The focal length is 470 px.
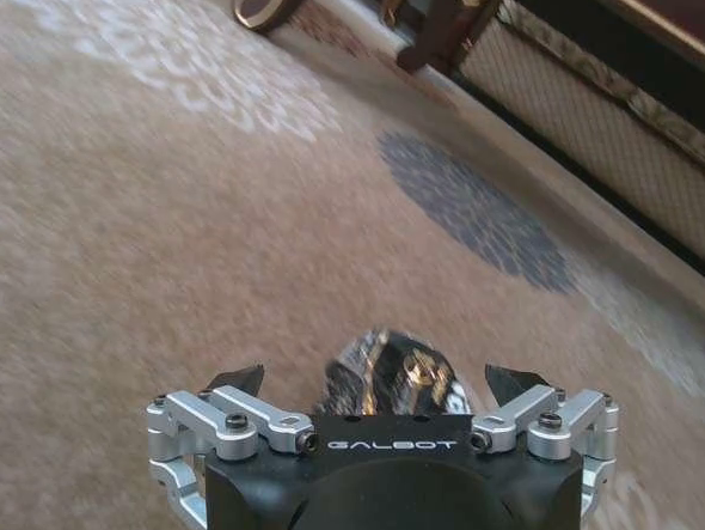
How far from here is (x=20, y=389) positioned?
19.2 centimetres

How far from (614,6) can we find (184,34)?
0.54 m

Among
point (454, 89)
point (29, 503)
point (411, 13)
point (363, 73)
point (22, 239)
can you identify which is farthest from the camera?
point (411, 13)

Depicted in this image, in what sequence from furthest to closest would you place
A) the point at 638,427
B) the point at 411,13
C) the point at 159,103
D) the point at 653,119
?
the point at 411,13, the point at 653,119, the point at 638,427, the point at 159,103

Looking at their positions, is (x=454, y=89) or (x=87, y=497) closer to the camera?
(x=87, y=497)

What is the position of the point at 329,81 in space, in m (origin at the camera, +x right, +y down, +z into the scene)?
(-0.041, -0.319, 0.814)

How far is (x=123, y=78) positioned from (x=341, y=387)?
1.206 feet

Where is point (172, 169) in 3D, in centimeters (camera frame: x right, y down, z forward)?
(-14.1, -7.5, 36.6)

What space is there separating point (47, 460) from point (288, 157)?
37.3 centimetres

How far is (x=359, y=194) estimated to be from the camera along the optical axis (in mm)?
526

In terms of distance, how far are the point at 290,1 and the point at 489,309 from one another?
0.60 m

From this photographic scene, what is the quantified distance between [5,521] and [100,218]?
0.578 ft

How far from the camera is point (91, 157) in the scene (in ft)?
1.06

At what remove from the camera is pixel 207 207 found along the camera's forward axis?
1.159 ft

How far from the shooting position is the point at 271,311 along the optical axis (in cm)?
30.8

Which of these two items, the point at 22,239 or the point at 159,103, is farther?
the point at 159,103

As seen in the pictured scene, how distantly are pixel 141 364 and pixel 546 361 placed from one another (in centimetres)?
38.5

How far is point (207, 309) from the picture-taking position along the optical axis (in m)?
0.28

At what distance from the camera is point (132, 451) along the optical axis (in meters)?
0.20

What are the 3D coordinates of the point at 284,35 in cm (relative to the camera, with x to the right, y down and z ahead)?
(-13.0, -44.0, 89.3)

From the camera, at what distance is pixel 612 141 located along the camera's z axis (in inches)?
61.26

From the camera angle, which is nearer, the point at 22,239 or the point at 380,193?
the point at 22,239

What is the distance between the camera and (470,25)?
67.11 inches
